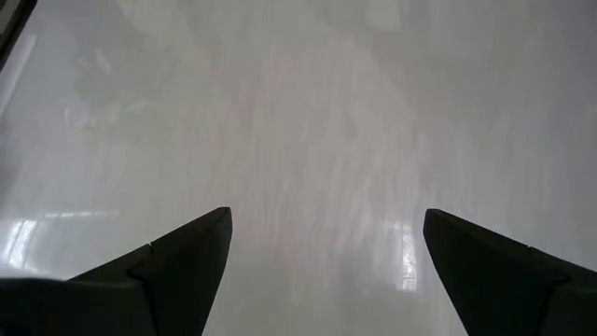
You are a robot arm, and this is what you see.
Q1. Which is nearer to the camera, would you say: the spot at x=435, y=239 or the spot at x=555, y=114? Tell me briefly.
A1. It's the spot at x=435, y=239.

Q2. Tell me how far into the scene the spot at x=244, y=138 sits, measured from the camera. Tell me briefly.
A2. About 22.6 centimetres.

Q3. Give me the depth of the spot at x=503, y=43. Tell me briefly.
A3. 24.2 centimetres from the camera.

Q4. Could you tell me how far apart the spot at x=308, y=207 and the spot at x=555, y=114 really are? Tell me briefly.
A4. My estimate is 19.0 centimetres.

